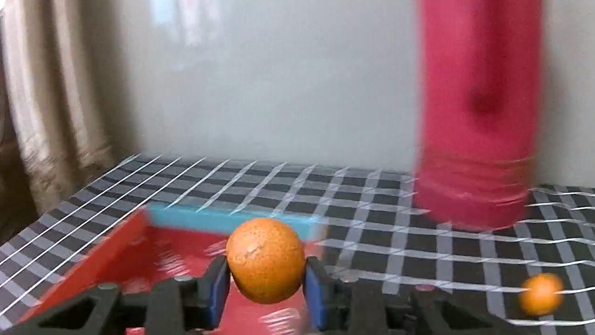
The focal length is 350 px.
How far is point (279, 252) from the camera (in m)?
0.12
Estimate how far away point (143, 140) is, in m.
0.65
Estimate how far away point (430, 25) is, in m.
0.28
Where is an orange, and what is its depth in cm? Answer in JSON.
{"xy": [264, 249], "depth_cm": 12.3}
